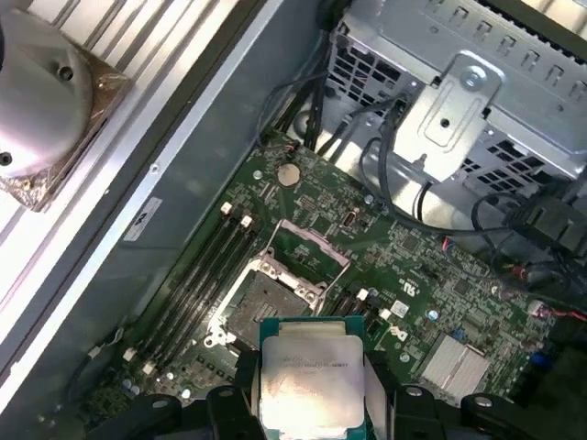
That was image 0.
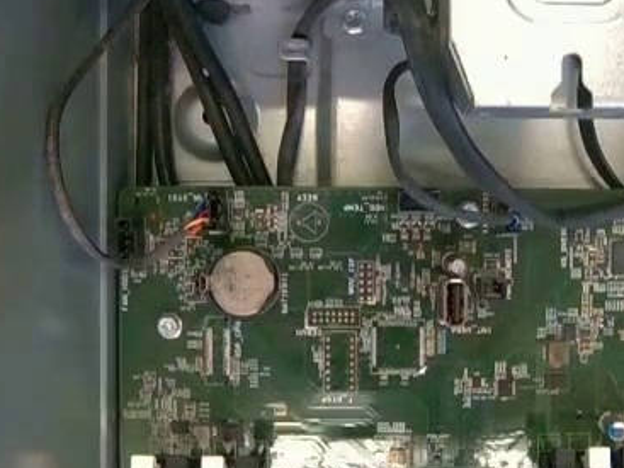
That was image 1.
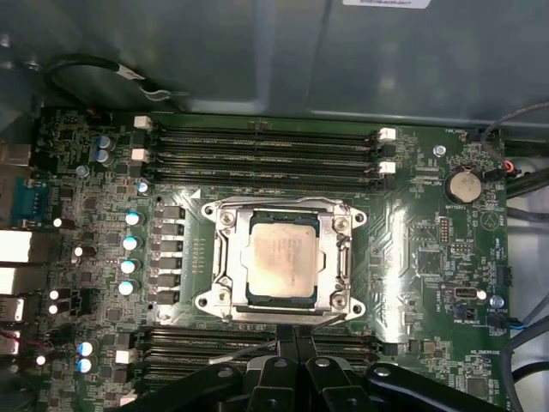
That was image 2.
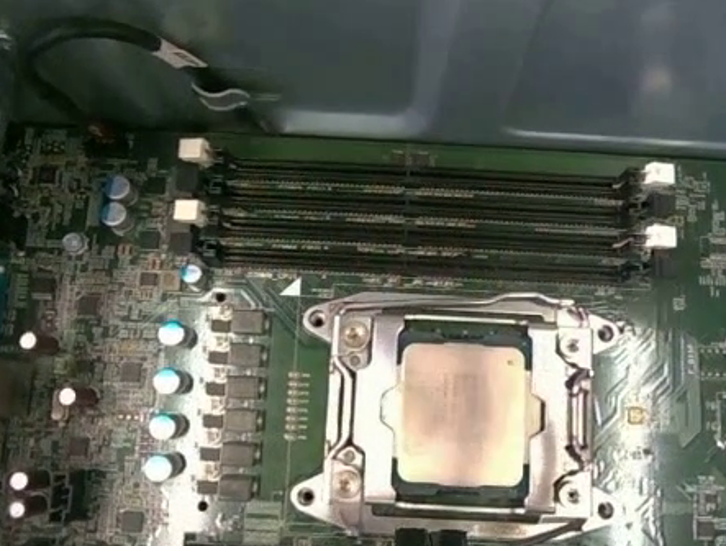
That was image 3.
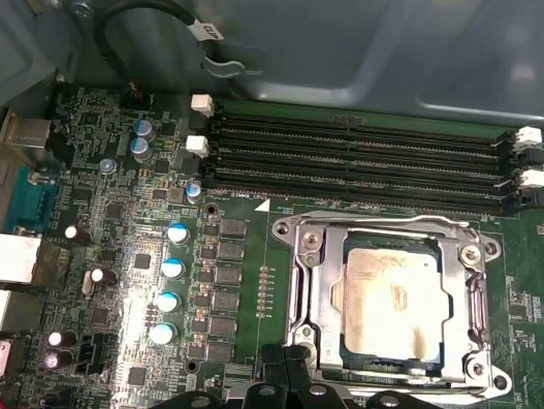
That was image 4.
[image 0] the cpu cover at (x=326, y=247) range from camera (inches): 12.5
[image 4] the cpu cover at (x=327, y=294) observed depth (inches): 6.7
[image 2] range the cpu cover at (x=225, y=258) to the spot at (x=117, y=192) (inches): 3.2
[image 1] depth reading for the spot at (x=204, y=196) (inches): 7.9
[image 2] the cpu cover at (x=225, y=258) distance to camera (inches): 8.1
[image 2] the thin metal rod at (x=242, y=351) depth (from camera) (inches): 7.9
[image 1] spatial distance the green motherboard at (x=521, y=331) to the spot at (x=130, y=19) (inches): 5.9
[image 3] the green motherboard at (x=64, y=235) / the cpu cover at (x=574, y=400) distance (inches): 6.9
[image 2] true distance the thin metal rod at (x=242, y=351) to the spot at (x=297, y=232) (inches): 3.1
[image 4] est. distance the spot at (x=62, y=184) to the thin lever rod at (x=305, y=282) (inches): 4.6
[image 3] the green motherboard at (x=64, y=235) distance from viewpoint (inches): 8.6
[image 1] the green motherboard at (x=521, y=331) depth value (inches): 8.2
